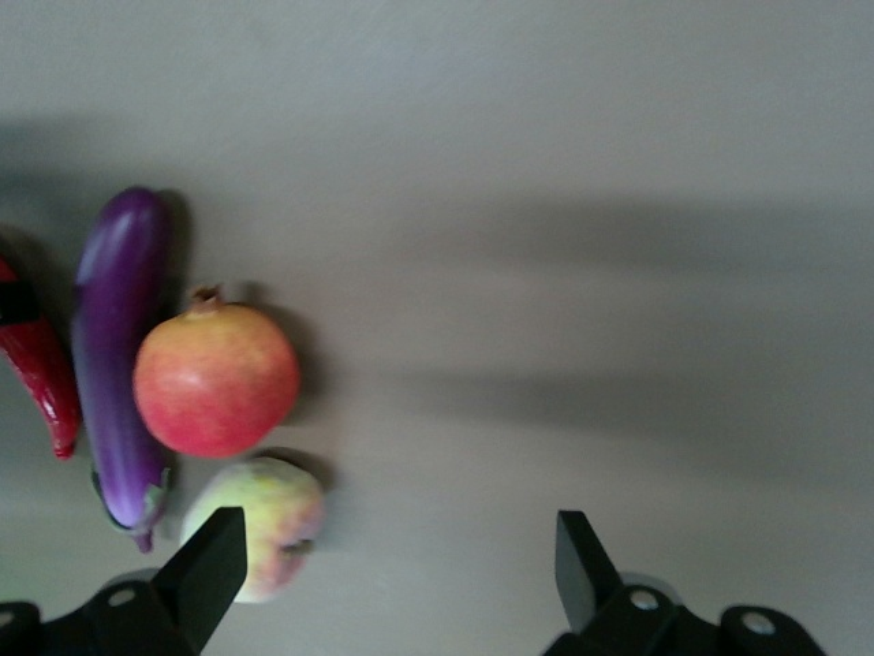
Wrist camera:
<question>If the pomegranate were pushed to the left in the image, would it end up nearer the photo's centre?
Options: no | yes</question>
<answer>no</answer>
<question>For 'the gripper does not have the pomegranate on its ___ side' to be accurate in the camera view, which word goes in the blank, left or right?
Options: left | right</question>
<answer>right</answer>
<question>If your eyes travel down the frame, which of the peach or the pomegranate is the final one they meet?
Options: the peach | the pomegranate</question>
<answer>the peach</answer>
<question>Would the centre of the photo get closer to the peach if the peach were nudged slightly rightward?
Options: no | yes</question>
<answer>yes</answer>
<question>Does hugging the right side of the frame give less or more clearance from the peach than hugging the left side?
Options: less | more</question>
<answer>more</answer>
